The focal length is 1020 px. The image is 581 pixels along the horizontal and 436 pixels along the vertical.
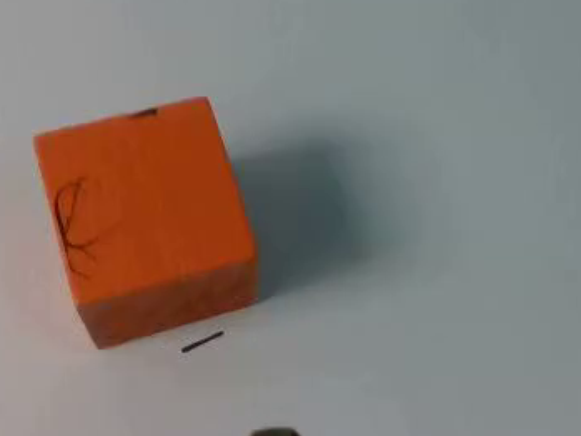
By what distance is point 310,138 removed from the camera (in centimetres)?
35.4

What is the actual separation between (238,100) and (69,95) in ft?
0.186

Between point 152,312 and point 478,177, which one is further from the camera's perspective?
point 478,177

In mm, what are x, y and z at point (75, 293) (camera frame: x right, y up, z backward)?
(-55, -20, -270)

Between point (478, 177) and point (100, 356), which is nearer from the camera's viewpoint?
point (100, 356)

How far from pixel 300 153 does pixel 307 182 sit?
1.1 cm

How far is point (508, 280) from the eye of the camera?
1.112ft

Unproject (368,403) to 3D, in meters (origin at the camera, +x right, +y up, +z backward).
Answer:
(0.024, -0.058, -0.318)

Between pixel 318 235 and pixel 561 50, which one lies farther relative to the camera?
pixel 561 50

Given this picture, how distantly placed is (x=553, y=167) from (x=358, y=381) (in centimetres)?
10.8

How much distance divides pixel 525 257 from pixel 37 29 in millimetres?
186

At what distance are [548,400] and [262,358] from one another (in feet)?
0.304

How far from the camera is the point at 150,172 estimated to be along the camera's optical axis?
28.4 cm

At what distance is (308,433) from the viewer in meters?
0.312

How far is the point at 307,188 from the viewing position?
0.346 m

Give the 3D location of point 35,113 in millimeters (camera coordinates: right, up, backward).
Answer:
(-84, 35, -347)

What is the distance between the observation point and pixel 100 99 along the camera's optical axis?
0.352m

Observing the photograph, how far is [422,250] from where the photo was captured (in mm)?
340

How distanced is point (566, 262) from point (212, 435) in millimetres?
132

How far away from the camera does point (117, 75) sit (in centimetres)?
35.6

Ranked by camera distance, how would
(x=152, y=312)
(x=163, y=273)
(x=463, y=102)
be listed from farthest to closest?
(x=463, y=102)
(x=152, y=312)
(x=163, y=273)

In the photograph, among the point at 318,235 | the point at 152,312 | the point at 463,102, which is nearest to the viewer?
the point at 152,312

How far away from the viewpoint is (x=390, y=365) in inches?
12.73
